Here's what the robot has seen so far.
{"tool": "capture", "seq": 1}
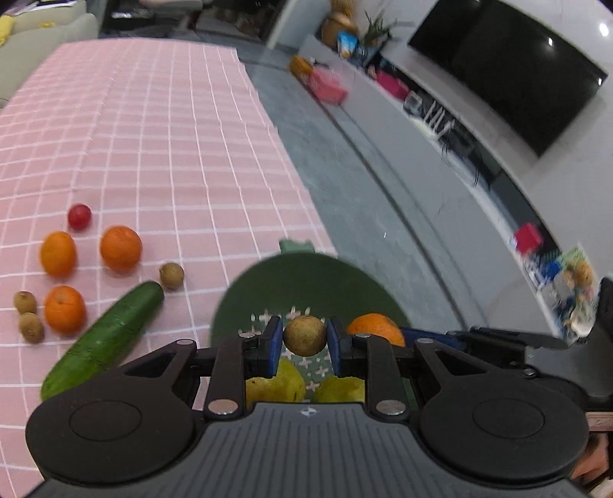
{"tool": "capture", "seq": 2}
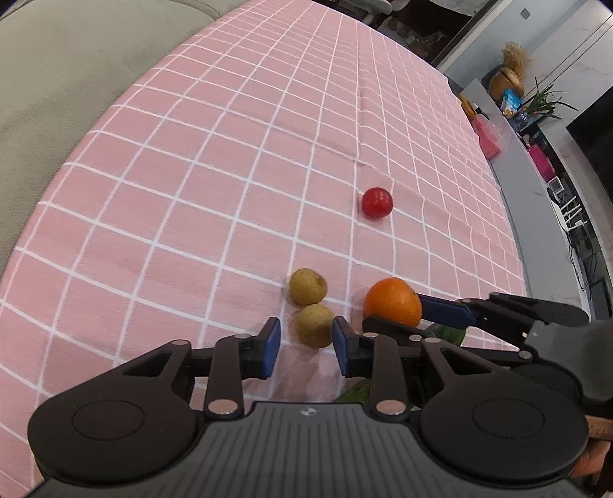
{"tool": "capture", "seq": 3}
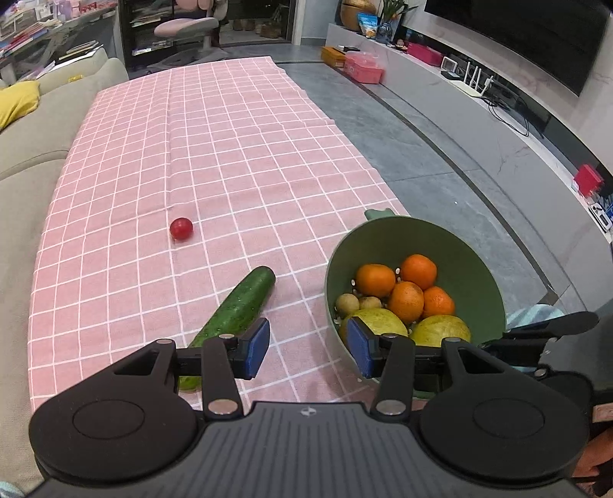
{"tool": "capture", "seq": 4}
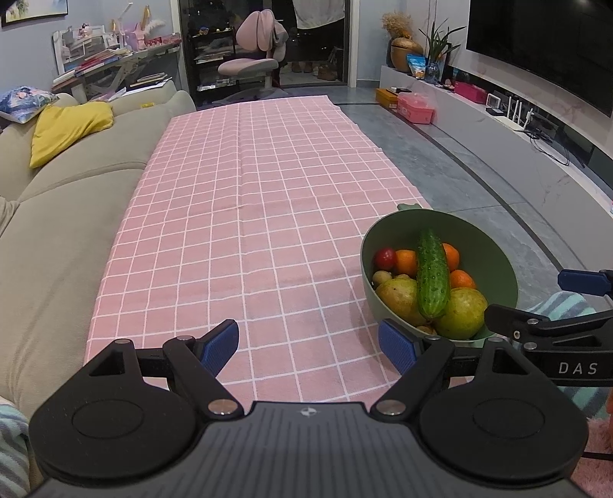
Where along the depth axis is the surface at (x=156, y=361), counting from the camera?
Roughly 8.2 centimetres
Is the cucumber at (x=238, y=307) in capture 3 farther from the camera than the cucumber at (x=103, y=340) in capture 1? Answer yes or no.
Yes
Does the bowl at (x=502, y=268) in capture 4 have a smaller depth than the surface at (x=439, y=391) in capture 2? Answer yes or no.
No
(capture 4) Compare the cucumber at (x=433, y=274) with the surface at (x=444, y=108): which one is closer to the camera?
The cucumber at (x=433, y=274)
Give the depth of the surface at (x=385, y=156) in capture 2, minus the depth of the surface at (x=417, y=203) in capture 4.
-18.1 centimetres
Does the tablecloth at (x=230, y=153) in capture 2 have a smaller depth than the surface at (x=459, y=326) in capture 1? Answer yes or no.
Yes
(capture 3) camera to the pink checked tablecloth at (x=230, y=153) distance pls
Roughly 46.2 centimetres
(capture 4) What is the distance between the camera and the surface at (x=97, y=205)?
Roughly 53.8 centimetres
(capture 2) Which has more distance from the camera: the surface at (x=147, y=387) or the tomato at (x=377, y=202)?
The tomato at (x=377, y=202)
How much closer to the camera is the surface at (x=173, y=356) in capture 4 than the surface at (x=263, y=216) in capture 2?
13.1 centimetres
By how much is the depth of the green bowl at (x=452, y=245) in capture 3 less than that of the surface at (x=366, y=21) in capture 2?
131.2 centimetres
